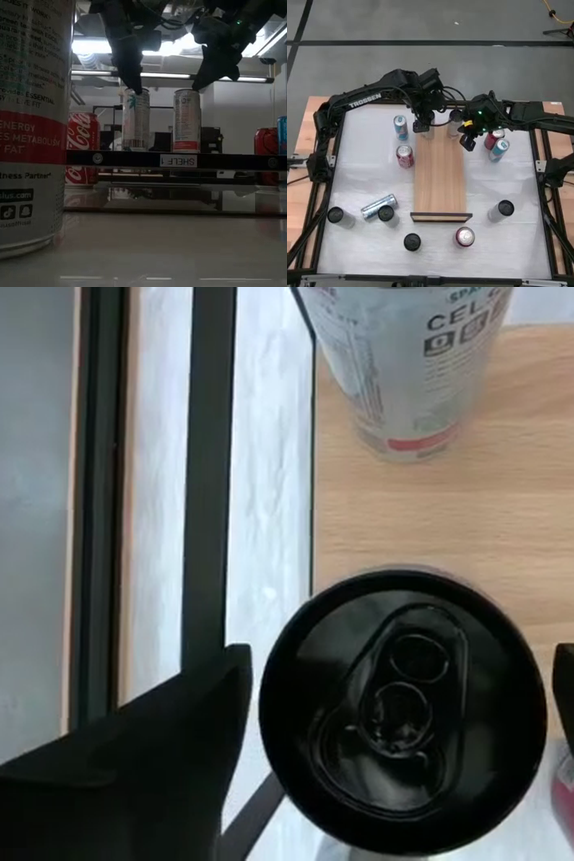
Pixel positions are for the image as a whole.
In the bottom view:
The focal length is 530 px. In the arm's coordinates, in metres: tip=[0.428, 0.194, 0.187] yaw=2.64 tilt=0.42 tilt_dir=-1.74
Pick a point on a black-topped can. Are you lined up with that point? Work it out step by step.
Black-topped can: at (403, 713)
Going straight down, the gripper lands at: (397, 665)
Error right in the image: about 0.002 m
Error up in the image: about -0.008 m
Image right, in the arm's axes = (cos(yaw), sin(yaw)) = (cos(2.64), sin(2.64)) = (-0.877, 0.481)
Image up, in the arm's axes = (-sin(yaw), cos(yaw)) = (-0.481, -0.877)
Move = error right * image right + error up * image up = 0.002 * (-0.877, 0.481) + (-0.008) * (-0.481, -0.877) = (0.002, 0.008) m
New position = tip + move = (0.428, 0.194) + (0.002, 0.008) = (0.430, 0.202) m
Distance to move = sqrt(0.002^2 + 0.008^2) = 0.008 m
Lined up (within 0.02 m)? 0.008 < 0.02, so yes
